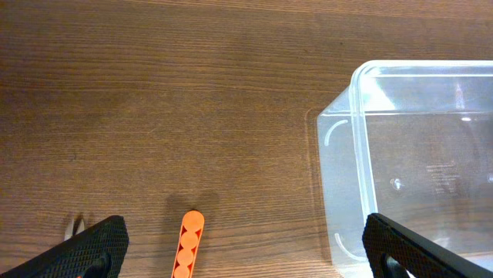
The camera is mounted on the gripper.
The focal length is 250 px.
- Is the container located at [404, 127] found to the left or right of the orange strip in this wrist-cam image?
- right
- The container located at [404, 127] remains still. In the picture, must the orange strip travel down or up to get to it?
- up
